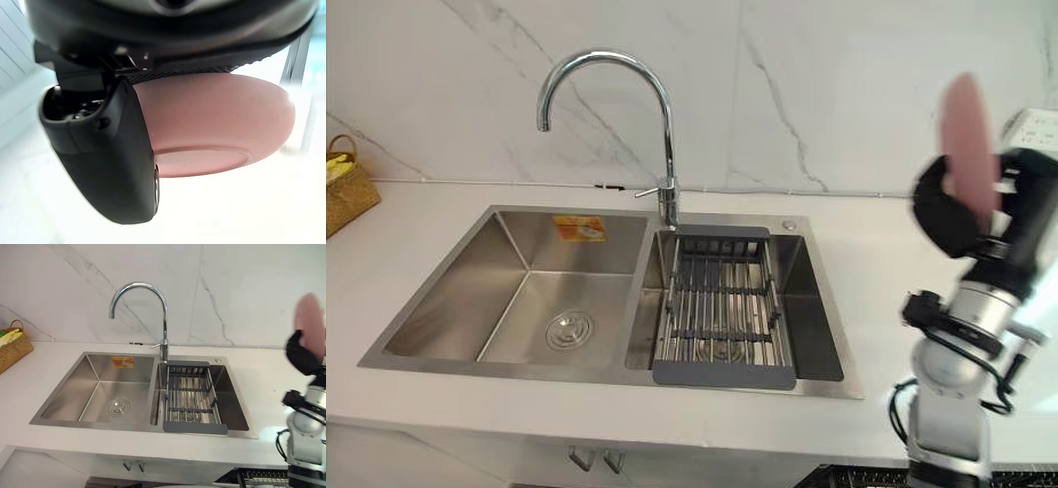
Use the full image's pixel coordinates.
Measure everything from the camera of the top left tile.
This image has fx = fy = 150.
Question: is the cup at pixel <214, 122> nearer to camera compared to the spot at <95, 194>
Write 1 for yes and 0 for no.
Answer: 0

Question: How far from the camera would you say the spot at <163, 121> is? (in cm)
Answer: roughly 9.5 centimetres

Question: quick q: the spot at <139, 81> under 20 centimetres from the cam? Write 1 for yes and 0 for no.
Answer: 1

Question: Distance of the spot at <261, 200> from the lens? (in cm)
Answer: roughly 40.4 centimetres

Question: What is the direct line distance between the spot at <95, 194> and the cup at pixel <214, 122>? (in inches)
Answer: roughly 3.2 inches

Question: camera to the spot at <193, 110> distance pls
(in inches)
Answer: roughly 3.7 inches

